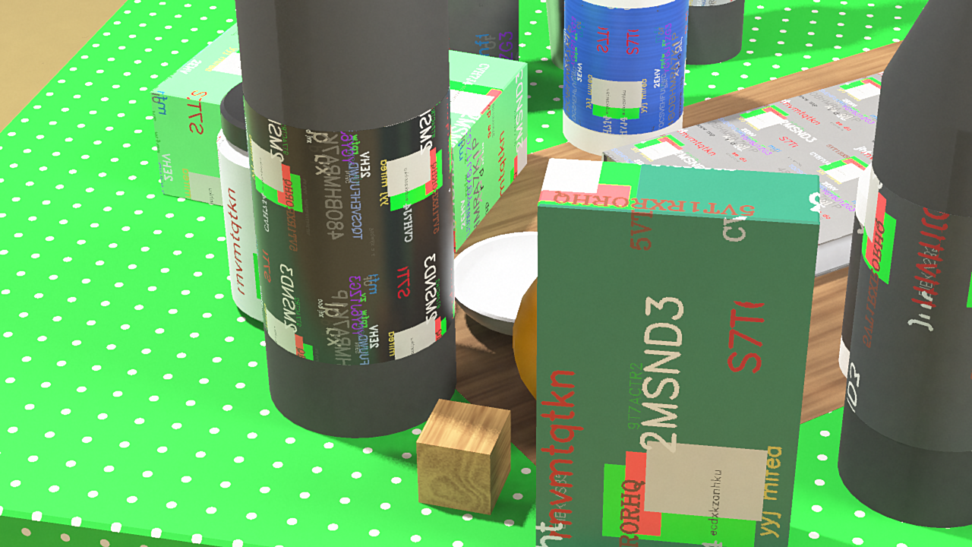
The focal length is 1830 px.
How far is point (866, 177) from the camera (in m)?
0.817
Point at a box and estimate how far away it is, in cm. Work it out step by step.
Location: (670, 352)
Edges: (536, 352), (805, 357)
Span in the image = sqrt((805 - 536)^2 + (357 - 352)^2) = 269 px
Actual span: about 10.1 cm
Distance from the camera = focal length * actual span / span in the image = 1830 * 10.1 / 269 = 68.7 cm
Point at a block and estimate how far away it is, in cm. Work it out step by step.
Location: (464, 456)
Edges: (454, 508), (472, 404)
Span in the image = sqrt((472 - 454)^2 + (508 - 404)^2) = 106 px
Actual span: about 4.5 cm
Distance from the camera = focal length * actual span / span in the image = 1830 * 4.5 / 106 = 77.7 cm
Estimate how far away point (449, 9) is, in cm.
105.2
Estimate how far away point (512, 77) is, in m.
0.993
